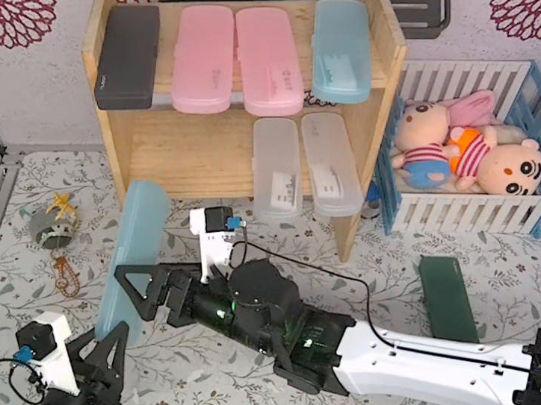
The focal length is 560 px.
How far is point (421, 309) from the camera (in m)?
0.987
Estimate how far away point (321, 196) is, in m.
0.864
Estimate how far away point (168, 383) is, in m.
0.901
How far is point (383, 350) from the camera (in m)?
0.546
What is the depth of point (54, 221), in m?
1.026
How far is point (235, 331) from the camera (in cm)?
62.9
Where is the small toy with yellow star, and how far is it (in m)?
(57, 227), 1.027 m
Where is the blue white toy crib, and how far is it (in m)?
(523, 98), 1.166 m
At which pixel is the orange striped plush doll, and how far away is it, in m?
(498, 159), 1.027 m
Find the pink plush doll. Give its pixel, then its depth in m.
(426, 130), 1.064 m
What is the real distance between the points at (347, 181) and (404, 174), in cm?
24.8
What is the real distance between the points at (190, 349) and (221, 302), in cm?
33.4
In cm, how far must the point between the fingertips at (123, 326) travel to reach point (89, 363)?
7.9
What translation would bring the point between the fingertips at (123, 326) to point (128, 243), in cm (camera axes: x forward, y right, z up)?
-0.3, 0.6, 10.5
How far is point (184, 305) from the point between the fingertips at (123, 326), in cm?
10.9
